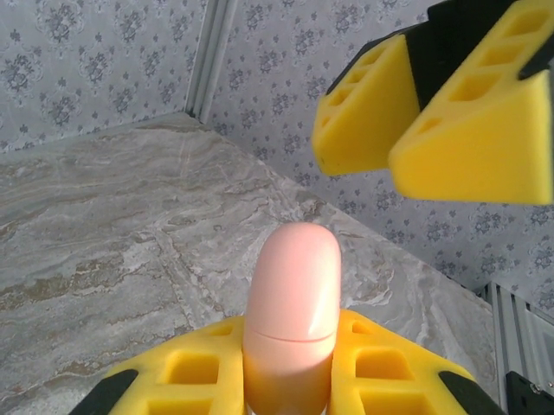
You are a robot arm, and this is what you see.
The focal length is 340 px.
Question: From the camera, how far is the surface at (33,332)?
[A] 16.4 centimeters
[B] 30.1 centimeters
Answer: B

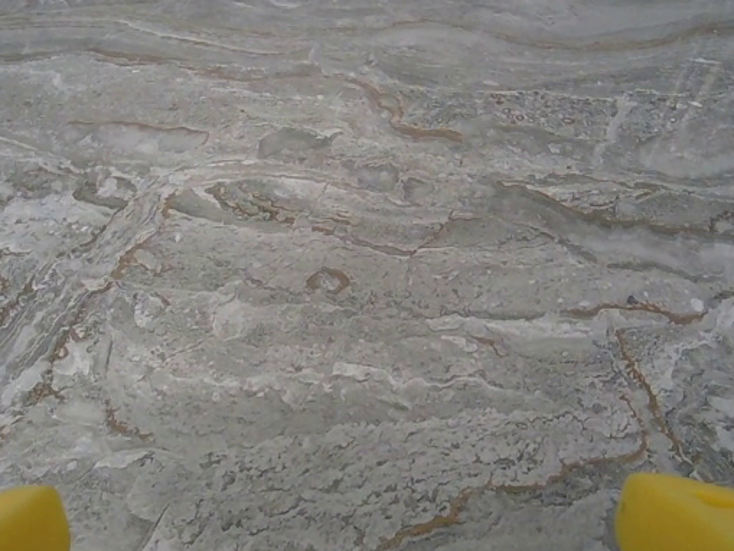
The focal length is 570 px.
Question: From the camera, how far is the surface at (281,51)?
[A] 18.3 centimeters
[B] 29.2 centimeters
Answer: B

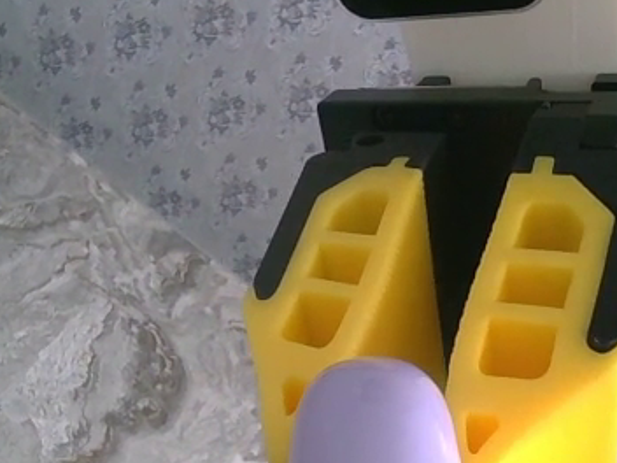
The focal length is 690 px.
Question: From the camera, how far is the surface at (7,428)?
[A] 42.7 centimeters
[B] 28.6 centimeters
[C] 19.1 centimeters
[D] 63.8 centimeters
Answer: A

